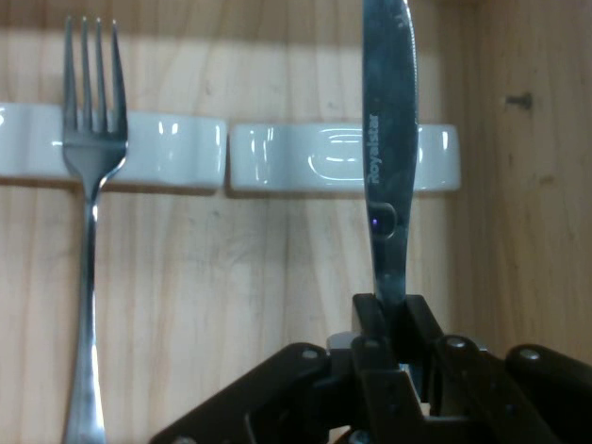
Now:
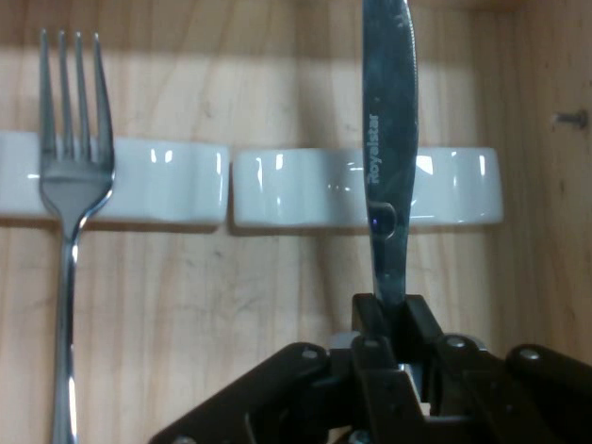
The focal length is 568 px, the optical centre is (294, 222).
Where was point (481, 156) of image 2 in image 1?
[444, 132]
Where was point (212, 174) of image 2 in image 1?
[212, 145]
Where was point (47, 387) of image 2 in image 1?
[71, 325]
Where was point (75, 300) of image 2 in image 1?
[94, 251]
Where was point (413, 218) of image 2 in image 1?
hidden
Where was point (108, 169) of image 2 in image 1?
[123, 138]
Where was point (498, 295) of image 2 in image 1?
[456, 252]
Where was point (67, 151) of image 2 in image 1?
[86, 122]
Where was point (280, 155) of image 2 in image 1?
[271, 129]
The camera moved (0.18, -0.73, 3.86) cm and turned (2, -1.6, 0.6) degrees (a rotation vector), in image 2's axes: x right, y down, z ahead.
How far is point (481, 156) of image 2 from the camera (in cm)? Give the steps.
Match in image 1: (444, 132)
Lens distortion: small
With the camera's turn undone = (444, 132) rotated by (-2, 1.6, -0.6) degrees = (459, 150)
Shift in x = 459 - 481 = -22 px
Pixels from centre = 459 - 294 = 165 px
Depth = (focal length × move right - pixels from centre × move ahead) / shift = (568 × 0.18 - 165 × 3.86) / (-22) = (102.24 - 636.9) / (-22) = -534.66 / (-22) = 24.3 cm
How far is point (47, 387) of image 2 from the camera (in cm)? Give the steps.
Match in image 1: (71, 325)
Lens distortion: small
With the camera's turn undone = (71, 325) rotated by (-2, 1.6, -0.6) degrees = (89, 347)
Shift in x = 89 - 47 = 42 px
Pixels from centre = 89 - 294 = -205 px
Depth = (focal length × move right - pixels from centre × move ahead) / shift = (568 × 0.18 - (-205) × 3.86) / 42 = (102.24 - (-791.3)) / 42 = 893.54 / 42 = 21.3 cm
